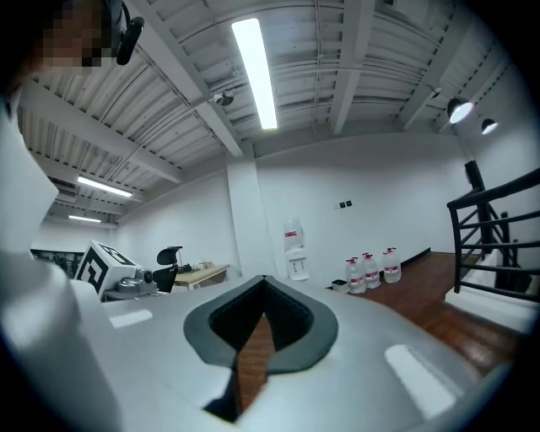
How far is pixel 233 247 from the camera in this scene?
218.9cm

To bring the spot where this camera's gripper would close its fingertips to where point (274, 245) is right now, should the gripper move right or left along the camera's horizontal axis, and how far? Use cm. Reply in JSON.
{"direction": "right", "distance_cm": 13.0}

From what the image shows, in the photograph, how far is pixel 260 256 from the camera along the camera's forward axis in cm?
186.1

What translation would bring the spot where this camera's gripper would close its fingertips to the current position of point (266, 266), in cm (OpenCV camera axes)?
(-0.8, 74.8, 171.2)

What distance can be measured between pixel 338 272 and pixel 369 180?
1.681m

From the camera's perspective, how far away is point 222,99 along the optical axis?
94.4 cm

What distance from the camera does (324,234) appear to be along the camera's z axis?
193.7 centimetres

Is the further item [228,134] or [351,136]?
[351,136]

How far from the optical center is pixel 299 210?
6.812 ft

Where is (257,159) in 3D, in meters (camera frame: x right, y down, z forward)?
(-0.180, -1.012, 2.333)

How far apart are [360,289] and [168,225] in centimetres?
394.1

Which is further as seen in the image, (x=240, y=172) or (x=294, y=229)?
(x=240, y=172)

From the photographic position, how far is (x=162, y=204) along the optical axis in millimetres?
2712

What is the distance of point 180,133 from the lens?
66.87 inches

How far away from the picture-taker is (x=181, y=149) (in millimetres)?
2029

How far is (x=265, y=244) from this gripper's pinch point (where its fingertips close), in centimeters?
181.8

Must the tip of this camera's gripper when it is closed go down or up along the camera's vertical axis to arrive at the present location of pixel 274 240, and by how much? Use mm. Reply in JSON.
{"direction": "down", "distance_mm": 414}

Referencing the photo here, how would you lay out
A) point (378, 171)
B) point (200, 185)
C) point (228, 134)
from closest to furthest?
point (228, 134)
point (378, 171)
point (200, 185)

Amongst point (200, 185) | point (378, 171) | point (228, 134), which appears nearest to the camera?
point (228, 134)

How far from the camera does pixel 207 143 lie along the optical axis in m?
2.106

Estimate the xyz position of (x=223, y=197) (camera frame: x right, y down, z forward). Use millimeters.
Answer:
(-845, -301, 2366)

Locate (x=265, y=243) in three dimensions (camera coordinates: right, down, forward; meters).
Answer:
(-0.028, 0.462, 1.877)

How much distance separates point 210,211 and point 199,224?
0.369 metres

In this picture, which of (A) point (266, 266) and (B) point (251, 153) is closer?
(A) point (266, 266)

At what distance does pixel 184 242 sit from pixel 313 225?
2586 mm

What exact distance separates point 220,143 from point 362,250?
3141 millimetres

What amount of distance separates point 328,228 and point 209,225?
2146mm
